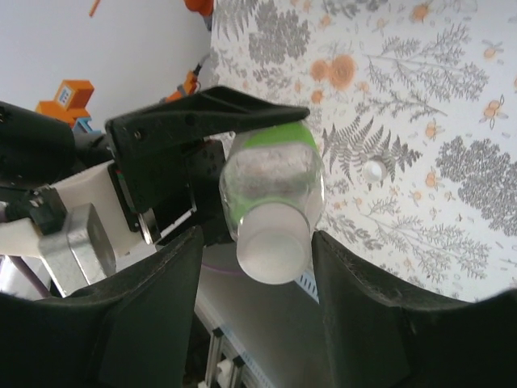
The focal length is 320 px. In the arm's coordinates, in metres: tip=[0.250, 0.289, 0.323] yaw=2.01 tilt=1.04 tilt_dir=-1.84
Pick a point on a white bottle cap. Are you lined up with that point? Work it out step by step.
White bottle cap: at (271, 254)
Spot straight below the gripper: (490, 163)
Offset right in the image ~ 0.018 m, ignoring height (the point only appears left of the landing spot because of the viewpoint)
Offset up in the image ~ -0.002 m
Image right, in the arm's axes = (cos(yaw), sin(yaw)) = (cos(2.01), sin(2.01)) = (-0.425, 0.905)
Image up, in the arm's axes = (-sin(yaw), cos(yaw)) = (-0.905, -0.425)
Move = offset right * image right + offset up * image up = 0.018 * (-0.425, 0.905) + (-0.002) * (-0.905, -0.425) = (-0.006, 0.017) m
Target = tip + move = (0.250, 0.289) + (-0.006, 0.017) = (0.244, 0.306) m
Distance to move = sqrt((-0.006)**2 + 0.017**2) = 0.018 m
Lined up (within 0.02 m)? 0.018 < 0.02, so yes
